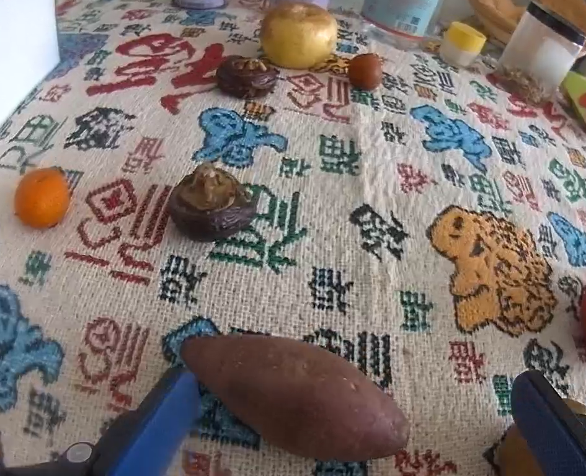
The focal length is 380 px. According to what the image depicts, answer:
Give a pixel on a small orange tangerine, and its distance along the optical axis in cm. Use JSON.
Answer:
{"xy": [43, 196], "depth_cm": 16.0}

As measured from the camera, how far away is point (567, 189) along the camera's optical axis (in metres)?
0.280

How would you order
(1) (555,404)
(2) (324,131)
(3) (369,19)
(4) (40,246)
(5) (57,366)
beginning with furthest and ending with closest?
(3) (369,19) → (2) (324,131) → (4) (40,246) → (5) (57,366) → (1) (555,404)

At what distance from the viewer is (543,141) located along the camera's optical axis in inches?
12.71

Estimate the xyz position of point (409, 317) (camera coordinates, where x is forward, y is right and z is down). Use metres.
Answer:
(0.175, 0.056, 0.038)

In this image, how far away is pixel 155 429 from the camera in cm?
8.4

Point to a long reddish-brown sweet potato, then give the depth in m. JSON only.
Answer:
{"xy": [296, 398], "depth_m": 0.112}

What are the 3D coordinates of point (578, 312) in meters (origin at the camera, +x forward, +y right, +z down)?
(0.193, 0.182, 0.047)

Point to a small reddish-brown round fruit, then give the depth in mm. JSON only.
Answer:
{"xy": [363, 69], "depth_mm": 284}

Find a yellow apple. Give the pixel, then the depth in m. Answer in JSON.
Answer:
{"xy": [299, 36], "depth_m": 0.269}

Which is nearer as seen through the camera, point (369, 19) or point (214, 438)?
point (214, 438)

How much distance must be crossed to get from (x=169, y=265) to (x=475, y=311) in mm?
156

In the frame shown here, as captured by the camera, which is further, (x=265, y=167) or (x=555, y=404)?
(x=265, y=167)

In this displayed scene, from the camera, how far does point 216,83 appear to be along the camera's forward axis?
27.3cm

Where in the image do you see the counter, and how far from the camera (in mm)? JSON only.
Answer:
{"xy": [420, 236], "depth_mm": 210}

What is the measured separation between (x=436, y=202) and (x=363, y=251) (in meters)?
0.071

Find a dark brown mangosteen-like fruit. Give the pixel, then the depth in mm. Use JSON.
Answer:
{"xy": [213, 209], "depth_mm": 165}

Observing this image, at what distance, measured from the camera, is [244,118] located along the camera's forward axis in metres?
0.249

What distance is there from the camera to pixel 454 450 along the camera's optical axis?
13.5cm

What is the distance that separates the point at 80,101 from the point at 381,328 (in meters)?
0.255

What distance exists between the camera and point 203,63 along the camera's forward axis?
0.944 ft

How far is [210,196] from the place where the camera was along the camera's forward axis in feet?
0.548

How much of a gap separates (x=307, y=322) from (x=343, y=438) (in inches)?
2.47
